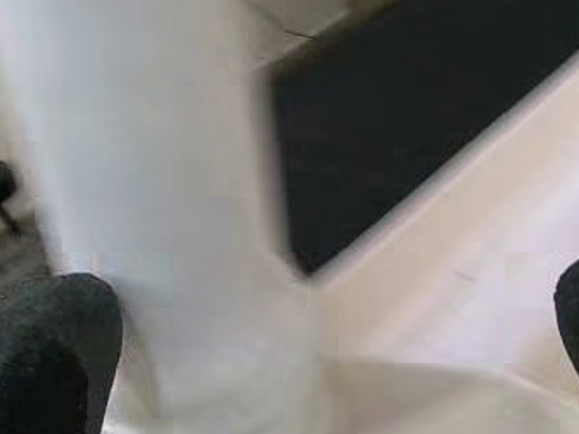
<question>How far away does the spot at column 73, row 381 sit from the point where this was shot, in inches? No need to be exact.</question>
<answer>3 inches.</answer>
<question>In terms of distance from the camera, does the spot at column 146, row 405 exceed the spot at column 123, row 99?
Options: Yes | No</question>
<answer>Yes</answer>
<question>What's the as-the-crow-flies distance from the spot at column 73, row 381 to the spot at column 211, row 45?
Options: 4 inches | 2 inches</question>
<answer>2 inches</answer>
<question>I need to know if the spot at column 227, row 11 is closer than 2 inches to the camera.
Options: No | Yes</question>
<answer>No</answer>
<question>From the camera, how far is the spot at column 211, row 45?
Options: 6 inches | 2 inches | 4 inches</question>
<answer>4 inches</answer>
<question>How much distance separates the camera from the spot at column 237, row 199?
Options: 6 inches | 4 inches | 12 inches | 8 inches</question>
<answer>4 inches</answer>
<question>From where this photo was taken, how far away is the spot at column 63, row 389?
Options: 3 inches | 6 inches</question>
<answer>3 inches</answer>
